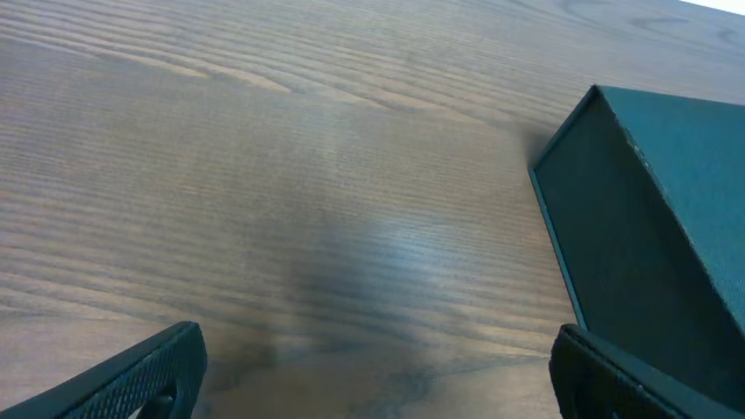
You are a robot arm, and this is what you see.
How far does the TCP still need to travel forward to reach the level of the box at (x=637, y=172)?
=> 0.109 m
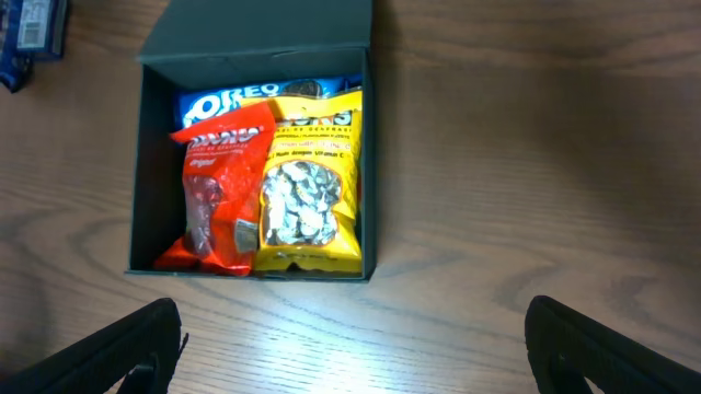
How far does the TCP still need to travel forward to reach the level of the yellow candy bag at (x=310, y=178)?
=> 0.203 m
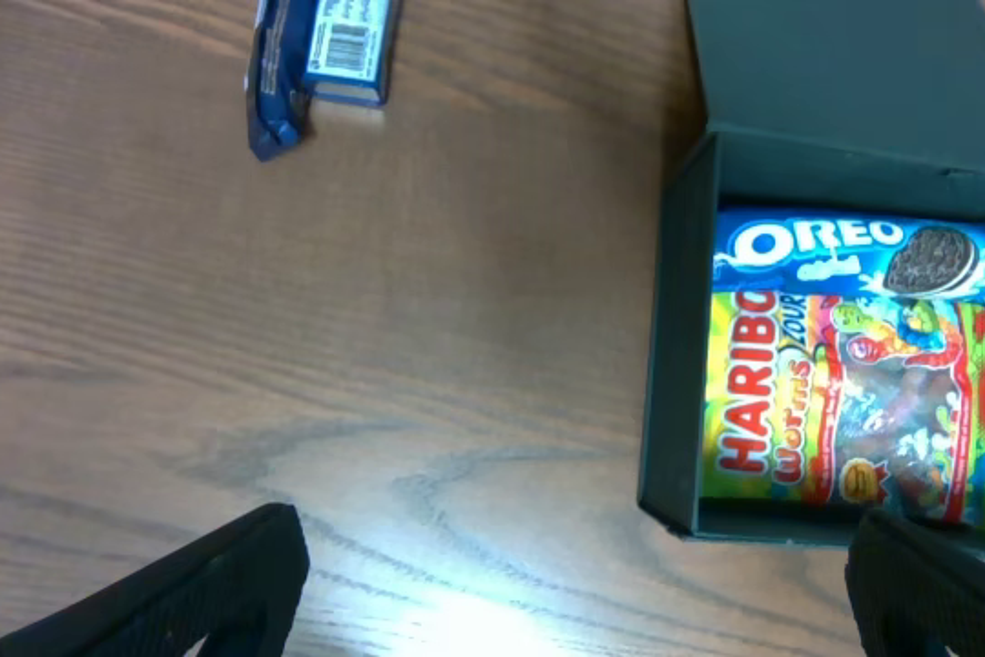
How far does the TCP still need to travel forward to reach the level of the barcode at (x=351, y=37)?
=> 0.276 m
